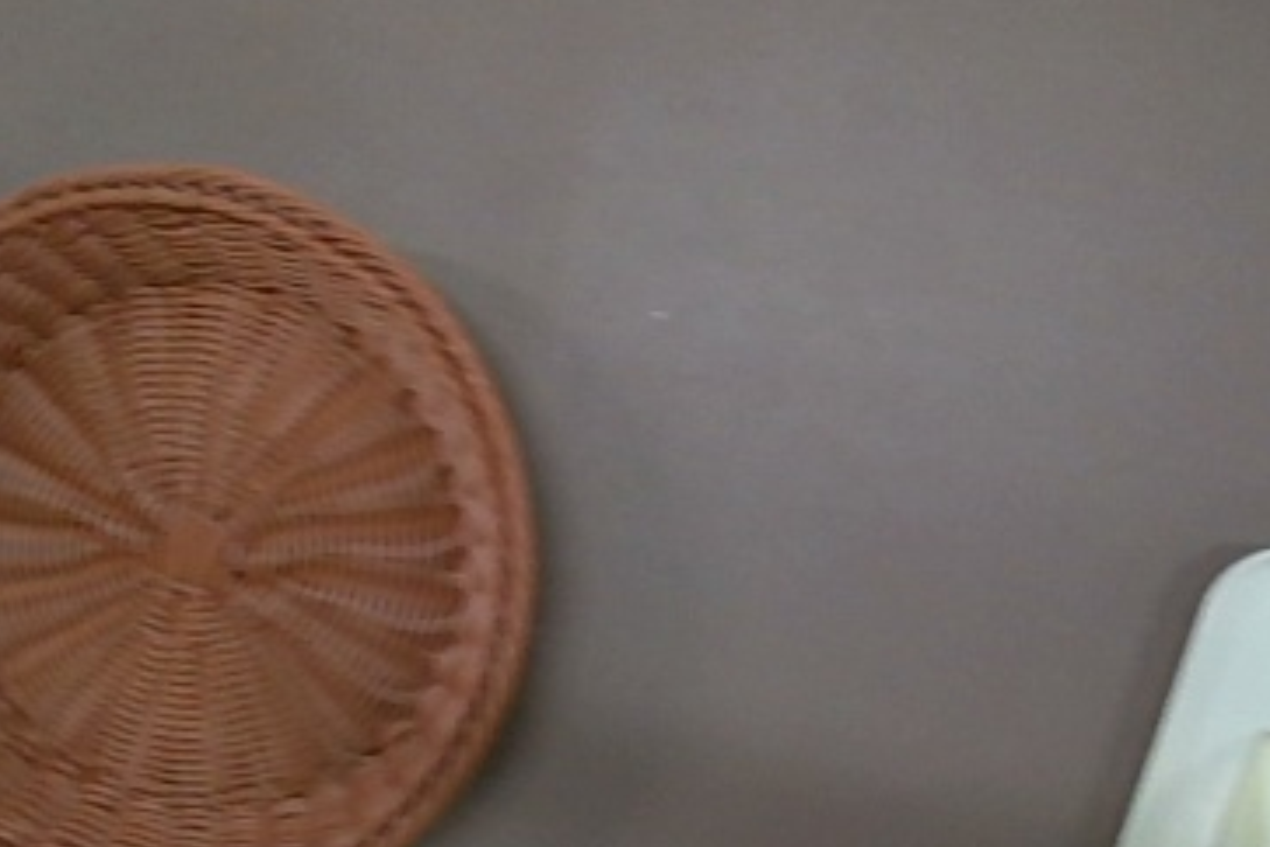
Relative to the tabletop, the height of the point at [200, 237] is 0.038 meters.
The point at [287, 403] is 0.015 meters above the tabletop.
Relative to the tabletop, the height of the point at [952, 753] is 0.000 meters.
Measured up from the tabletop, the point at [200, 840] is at 0.030 meters.
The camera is 0.556 meters above the tabletop.
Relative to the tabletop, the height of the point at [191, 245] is 0.033 meters.
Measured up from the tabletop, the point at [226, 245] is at 0.036 meters.
